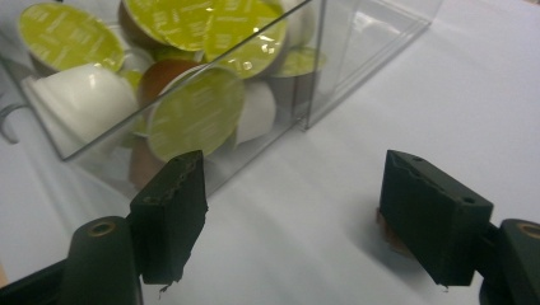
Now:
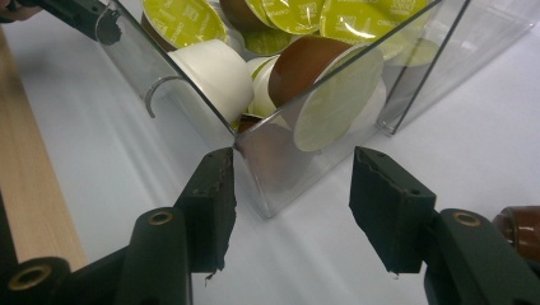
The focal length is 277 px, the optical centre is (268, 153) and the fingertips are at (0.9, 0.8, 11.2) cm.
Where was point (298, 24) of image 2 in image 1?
[191, 41]
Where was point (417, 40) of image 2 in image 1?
[295, 49]
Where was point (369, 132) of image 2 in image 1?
[276, 132]
